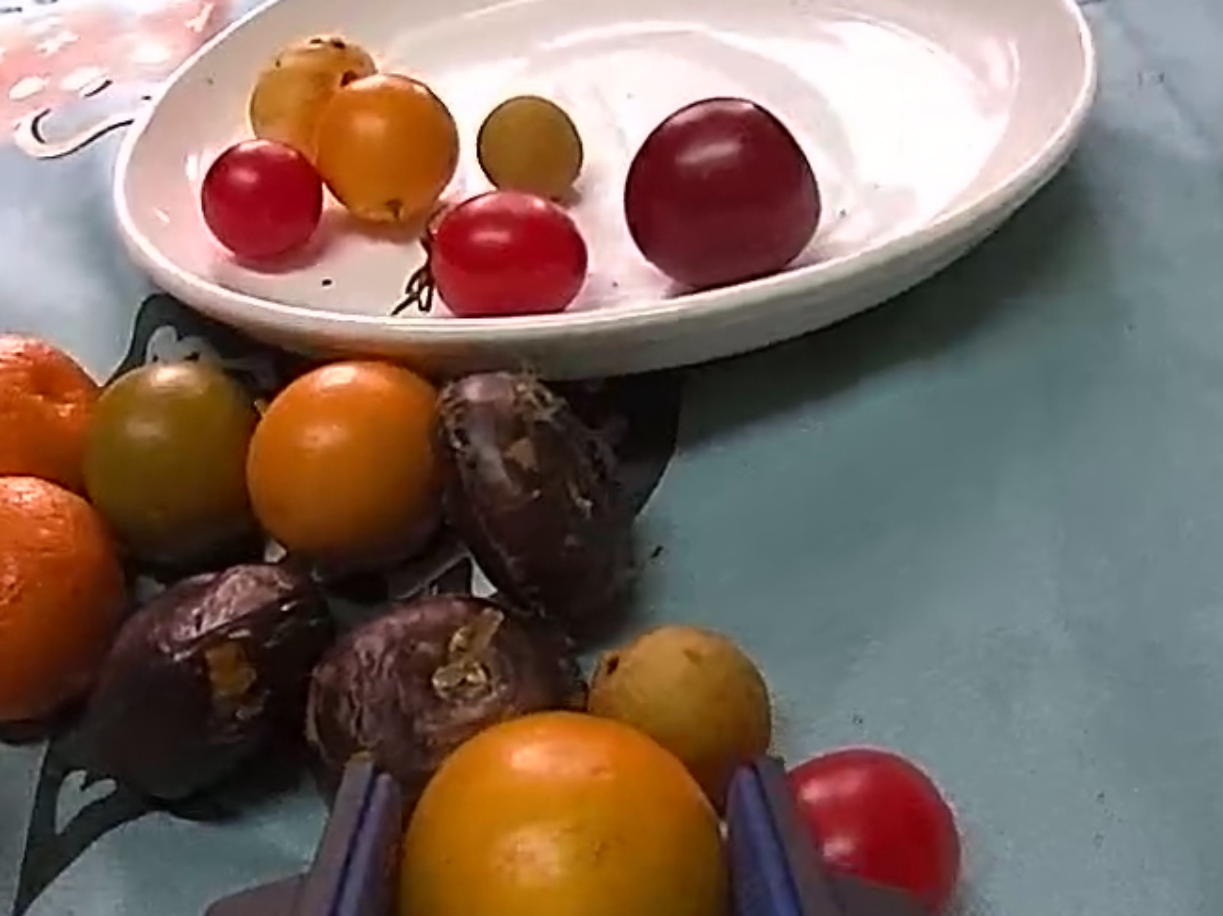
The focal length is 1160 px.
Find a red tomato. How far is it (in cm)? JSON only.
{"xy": [509, 253], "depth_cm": 22.8}
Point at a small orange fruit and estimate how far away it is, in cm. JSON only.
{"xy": [27, 592], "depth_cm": 18.2}
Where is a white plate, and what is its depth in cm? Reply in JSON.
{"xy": [928, 66], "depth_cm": 29.6}
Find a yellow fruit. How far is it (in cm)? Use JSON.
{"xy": [562, 856], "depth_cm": 11.5}
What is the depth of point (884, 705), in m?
0.170
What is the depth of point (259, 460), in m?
0.197
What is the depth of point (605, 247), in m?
0.262
